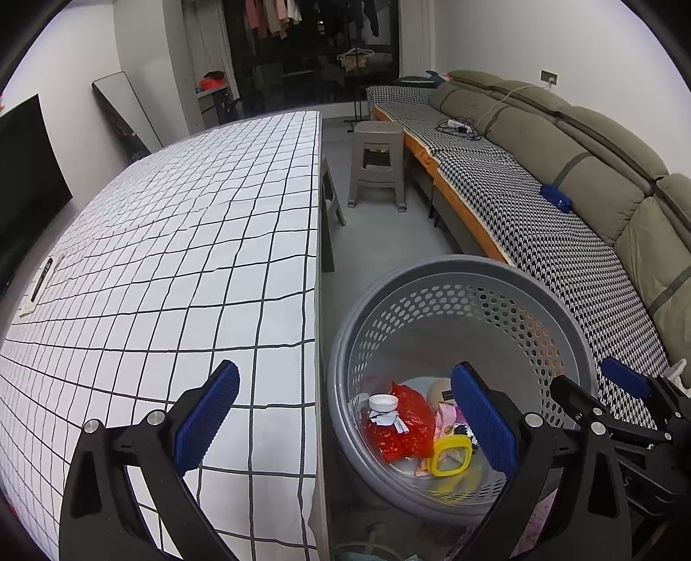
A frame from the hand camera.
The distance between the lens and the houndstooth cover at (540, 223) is 0.73 meters.
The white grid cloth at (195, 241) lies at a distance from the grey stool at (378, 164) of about 1.46 meters.
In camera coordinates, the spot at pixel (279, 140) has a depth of 0.53 meters.
